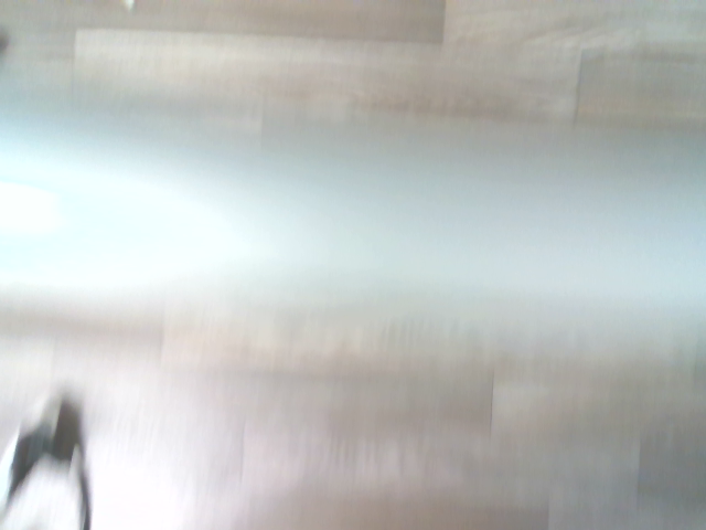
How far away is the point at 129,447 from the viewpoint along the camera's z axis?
19.08 inches

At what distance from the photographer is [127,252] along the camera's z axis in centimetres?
46.7

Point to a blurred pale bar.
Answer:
(441, 210)

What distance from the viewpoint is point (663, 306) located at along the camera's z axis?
469mm

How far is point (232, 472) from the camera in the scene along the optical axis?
48.5 cm

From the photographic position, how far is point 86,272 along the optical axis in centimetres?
47.0

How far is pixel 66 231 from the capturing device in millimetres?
466

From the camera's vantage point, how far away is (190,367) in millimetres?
477

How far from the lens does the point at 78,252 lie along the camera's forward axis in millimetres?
468
